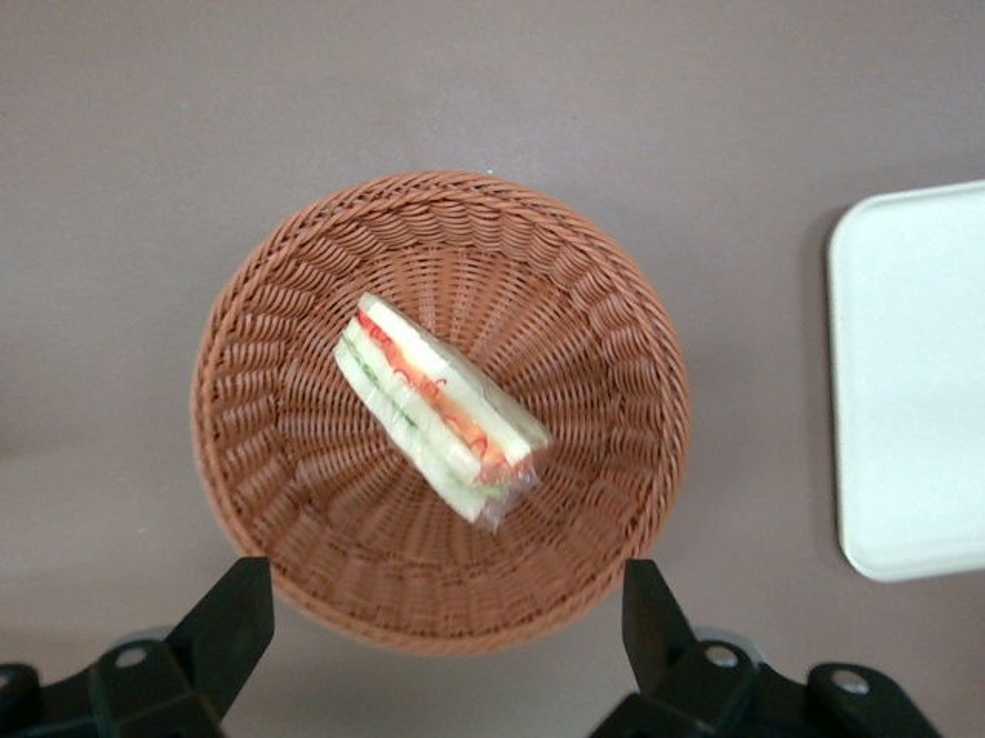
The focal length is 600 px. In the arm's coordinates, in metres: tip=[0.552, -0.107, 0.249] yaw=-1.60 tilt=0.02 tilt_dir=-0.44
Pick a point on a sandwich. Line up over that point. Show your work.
Sandwich: pixel (439, 406)
Spot straight below the gripper: (467, 450)
Error right in the image ≈ -0.015 m
Error up in the image ≈ 0.018 m
Image right, in the arm's axes = (cos(yaw), sin(yaw)) = (cos(-1.60), sin(-1.60)) = (-0.029, -1.000)
Image up, in the arm's axes = (-sin(yaw), cos(yaw)) = (1.000, -0.029)
Move = error right × image right + error up × image up = -0.015 × (-0.029, -1.000) + 0.018 × (1.000, -0.029) = (0.018, 0.014) m
Target = tip + move = (0.552, -0.107) + (0.018, 0.014) = (0.570, -0.093) m
Distance to move = √(0.018² + 0.014²) = 0.023 m
Lined up already (within 0.02 m)? 0.023 ≥ 0.02, so no
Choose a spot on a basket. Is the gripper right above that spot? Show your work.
Basket: pixel (294, 463)
Spot straight below the gripper: (467, 450)
Error right in the image ≈ -0.120 m
Error up in the image ≈ -0.039 m
Image right, in the arm's axes = (cos(yaw), sin(yaw)) = (cos(-1.60), sin(-1.60)) = (-0.029, -1.000)
Image up, in the arm's axes = (-sin(yaw), cos(yaw)) = (1.000, -0.029)
Move = error right × image right + error up × image up = -0.120 × (-0.029, -1.000) + (-0.039) × (1.000, -0.029) = (-0.036, 0.121) m
Target = tip + move = (0.552, -0.107) + (-0.036, 0.121) = (0.516, 0.014) m
Distance to move = √((-0.036)² + 0.121²) = 0.126 m
Lined up (within 0.02 m)? 0.126 ≥ 0.02, so no
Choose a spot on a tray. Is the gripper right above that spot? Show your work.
Tray: pixel (916, 400)
Spot straight below the gripper: (467, 450)
Error right in the image ≈ 0.305 m
Error up in the image ≈ -0.001 m
Image right, in the arm's axes = (cos(yaw), sin(yaw)) = (cos(-1.60), sin(-1.60)) = (-0.029, -1.000)
Image up, in the arm's axes = (-sin(yaw), cos(yaw)) = (1.000, -0.029)
Move = error right × image right + error up × image up = 0.305 × (-0.029, -1.000) + (-0.001) × (1.000, -0.029) = (-0.010, -0.305) m
Target = tip + move = (0.552, -0.107) + (-0.010, -0.305) = (0.542, -0.412) m
Distance to move = √((-0.010)² + (-0.305)²) = 0.305 m
Lined up (within 0.02 m)? 0.305 ≥ 0.02, so no
